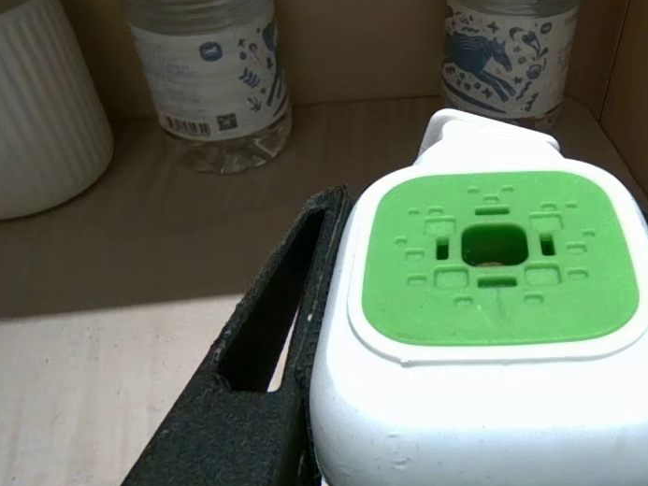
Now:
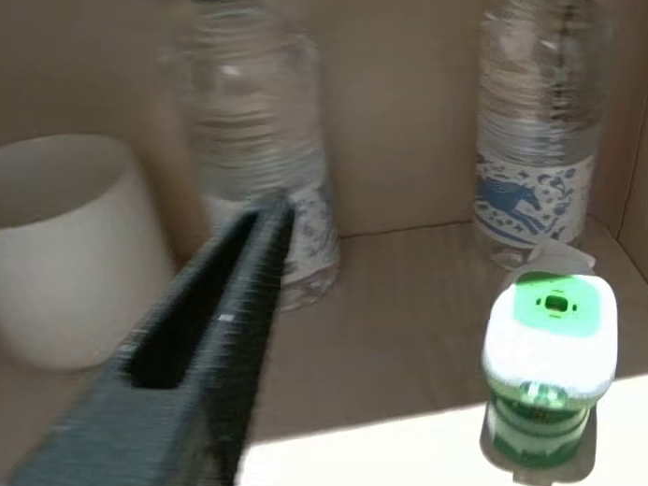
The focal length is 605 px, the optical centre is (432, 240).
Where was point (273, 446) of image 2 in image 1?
[199, 302]
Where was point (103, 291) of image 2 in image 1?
[17, 130]
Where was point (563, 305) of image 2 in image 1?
moved
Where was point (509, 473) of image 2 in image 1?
hidden
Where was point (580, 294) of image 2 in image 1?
moved
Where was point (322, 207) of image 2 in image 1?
[267, 53]
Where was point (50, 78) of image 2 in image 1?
out of view
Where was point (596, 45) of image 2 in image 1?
out of view
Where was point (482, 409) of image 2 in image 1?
hidden
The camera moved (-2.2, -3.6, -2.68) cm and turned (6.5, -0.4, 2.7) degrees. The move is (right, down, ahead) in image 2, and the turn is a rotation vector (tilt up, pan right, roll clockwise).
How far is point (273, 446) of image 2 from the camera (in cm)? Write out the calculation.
In image 1: (199, 302)
Lens distortion: small
With the camera's turn undone = (199, 302) rotated by (-6.5, 0.4, -2.7) degrees = (204, 383)
Shift in x = 204 - 273 = -69 px
Pixels from centre = 204 - 432 = -228 px
Depth = (focal length * move right - pixels from centre * move ahead) / shift = (605 * (-2.2) - (-228) * (-2.68)) / (-69) = (-1331 - 611.04) / (-69) = -1942.04 / (-69) = 28.1 cm
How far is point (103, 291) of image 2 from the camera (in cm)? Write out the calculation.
In image 1: (17, 130)
Lens distortion: small
With the camera's turn undone = (17, 130) rotated by (-6.5, 0.4, -2.7) degrees = (25, 219)
Shift in x = 25 - 103 = -78 px
Pixels from centre = 25 - 432 = -407 px
Depth = (focal length * move right - pixels from centre * move ahead) / shift = (605 * (-2.2) - (-407) * (-2.68)) / (-78) = (-1331 - 1090.76) / (-78) = -2421.76 / (-78) = 31.0 cm
